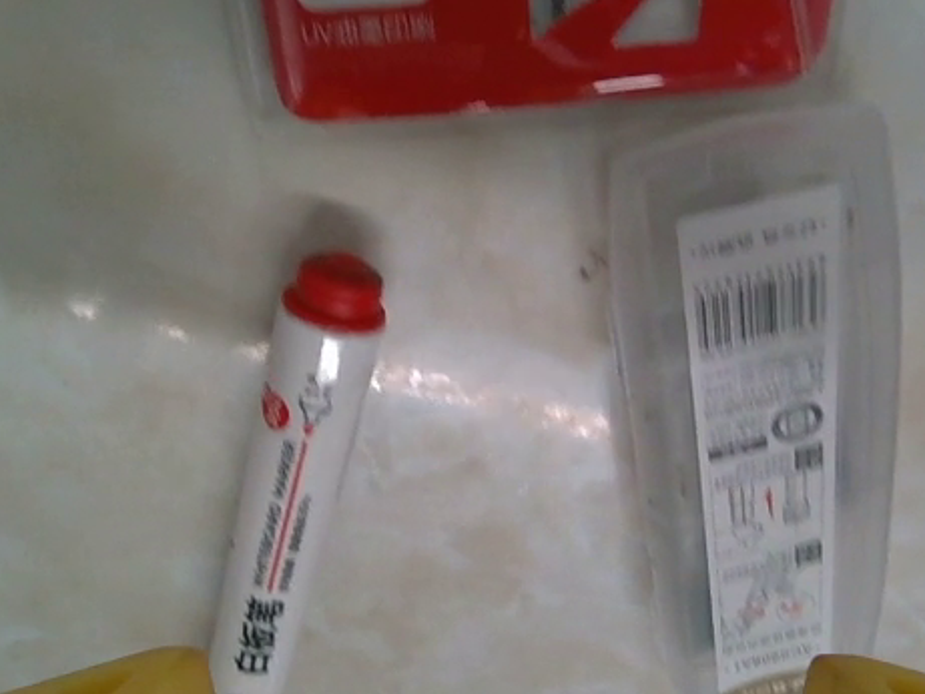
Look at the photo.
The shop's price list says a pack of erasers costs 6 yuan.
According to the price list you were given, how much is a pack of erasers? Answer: 6 yuan
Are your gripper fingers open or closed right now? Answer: My gripper is open.
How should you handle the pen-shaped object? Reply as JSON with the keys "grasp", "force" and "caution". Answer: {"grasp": "close the fingers across the barrel near its middle", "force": "gentle but firm", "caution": "it is round and smooth, so it may roll or slip"}
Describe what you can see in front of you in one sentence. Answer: A white marker with a red end lies on a pale, marbled surface beside a clear plastic package with a barcode label, with part of a red package at the top.
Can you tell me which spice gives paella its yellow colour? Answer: Saffron
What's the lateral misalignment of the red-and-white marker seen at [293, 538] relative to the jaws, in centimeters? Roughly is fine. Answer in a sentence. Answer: Measured sideways from the fingers, the position of the red-and-white marker seen at [293, 538] is 4 centimeters to the left.
